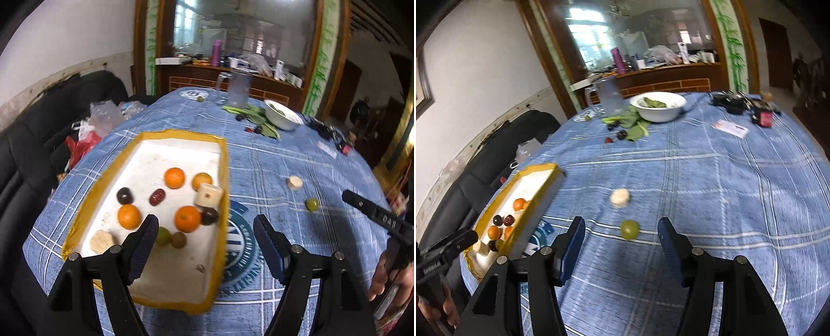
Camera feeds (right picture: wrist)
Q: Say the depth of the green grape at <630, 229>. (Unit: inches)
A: 7.3 inches
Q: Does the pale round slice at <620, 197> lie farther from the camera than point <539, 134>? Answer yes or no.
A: No
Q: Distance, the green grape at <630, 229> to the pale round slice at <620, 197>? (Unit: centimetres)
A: 5.8 centimetres
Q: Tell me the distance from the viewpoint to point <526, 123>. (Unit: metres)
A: 1.119 metres
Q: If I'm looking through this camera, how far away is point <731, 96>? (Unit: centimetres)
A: 30.5 centimetres
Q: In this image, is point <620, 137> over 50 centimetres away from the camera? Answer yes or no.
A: No
